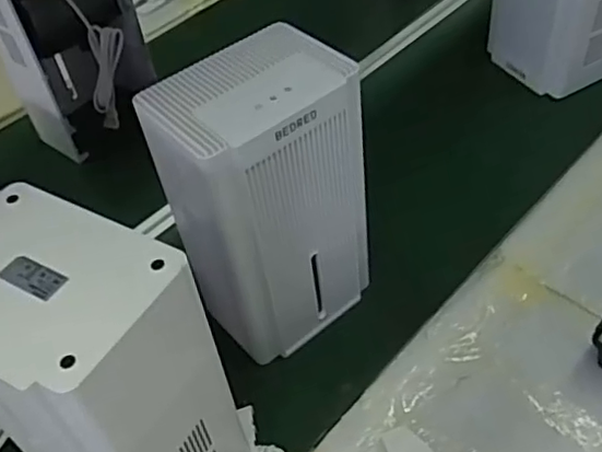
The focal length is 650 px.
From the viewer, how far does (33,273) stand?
49.5 centimetres

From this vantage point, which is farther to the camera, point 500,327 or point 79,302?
point 500,327

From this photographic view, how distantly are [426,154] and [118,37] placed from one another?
73.5cm

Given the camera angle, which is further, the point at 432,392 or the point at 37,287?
the point at 432,392

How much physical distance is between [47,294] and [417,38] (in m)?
1.107

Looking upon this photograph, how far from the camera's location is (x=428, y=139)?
4.772ft

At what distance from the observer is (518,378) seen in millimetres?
763

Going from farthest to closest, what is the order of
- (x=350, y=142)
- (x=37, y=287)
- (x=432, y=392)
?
(x=432, y=392) > (x=350, y=142) > (x=37, y=287)

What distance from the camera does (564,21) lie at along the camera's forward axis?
1.010m

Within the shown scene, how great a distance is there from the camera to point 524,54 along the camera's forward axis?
1.107 m

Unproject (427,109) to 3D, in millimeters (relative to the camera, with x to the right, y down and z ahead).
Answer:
(281, -256, 1431)

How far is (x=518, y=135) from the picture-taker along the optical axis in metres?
1.244

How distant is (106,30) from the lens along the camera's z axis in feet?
3.332

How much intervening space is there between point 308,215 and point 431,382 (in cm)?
24.8

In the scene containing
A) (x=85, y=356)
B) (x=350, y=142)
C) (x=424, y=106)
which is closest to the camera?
(x=85, y=356)

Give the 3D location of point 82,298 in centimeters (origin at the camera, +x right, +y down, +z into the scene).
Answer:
(-15.8, 5.2, 47.5)

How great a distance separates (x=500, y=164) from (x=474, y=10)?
1.005ft

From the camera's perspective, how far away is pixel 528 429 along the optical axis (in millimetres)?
748

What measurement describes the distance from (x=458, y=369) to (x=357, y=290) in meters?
0.162

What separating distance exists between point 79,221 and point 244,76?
219 mm

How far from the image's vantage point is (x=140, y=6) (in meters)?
1.418

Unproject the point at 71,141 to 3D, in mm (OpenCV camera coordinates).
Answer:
(-382, -140, 1097)
